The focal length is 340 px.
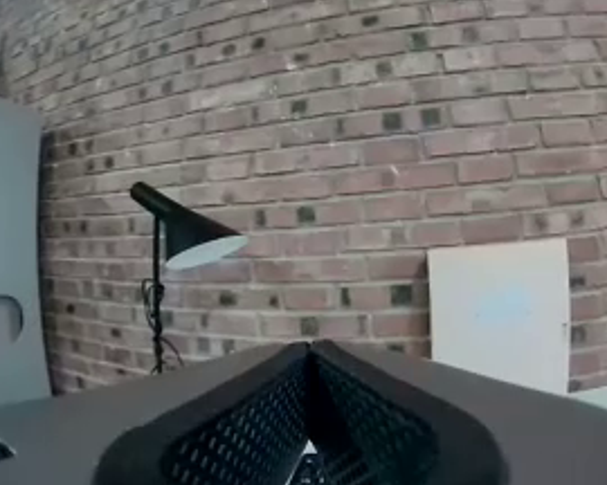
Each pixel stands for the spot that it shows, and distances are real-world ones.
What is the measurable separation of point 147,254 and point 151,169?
8.42 inches

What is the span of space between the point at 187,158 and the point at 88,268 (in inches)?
17.37

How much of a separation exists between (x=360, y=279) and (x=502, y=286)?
0.885 ft

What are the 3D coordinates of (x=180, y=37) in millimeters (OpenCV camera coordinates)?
(-332, -528, 765)

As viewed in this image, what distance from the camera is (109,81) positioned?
2.746ft

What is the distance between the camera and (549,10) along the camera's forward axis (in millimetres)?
533

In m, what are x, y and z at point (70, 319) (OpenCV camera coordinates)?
(-0.684, 0.252, 0.923)

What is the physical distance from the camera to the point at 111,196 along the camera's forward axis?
84.9 cm

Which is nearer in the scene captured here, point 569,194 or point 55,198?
point 569,194

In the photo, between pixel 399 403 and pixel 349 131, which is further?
pixel 349 131

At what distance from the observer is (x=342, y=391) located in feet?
0.318

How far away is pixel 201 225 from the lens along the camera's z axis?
22.25 inches

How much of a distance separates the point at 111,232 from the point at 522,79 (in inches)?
41.55

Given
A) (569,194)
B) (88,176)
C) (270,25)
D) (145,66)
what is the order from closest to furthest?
(569,194) < (270,25) < (145,66) < (88,176)

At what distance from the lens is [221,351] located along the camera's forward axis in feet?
2.584

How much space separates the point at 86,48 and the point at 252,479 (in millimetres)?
1217

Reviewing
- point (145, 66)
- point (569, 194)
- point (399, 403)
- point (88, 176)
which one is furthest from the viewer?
point (88, 176)

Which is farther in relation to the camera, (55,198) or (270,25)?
(55,198)

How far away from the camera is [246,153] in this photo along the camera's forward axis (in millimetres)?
738

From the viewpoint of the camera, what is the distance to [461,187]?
2.054 feet

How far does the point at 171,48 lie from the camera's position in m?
0.775

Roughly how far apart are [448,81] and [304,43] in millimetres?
333

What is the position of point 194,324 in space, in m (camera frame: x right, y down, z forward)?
(-0.256, 0.198, 0.802)
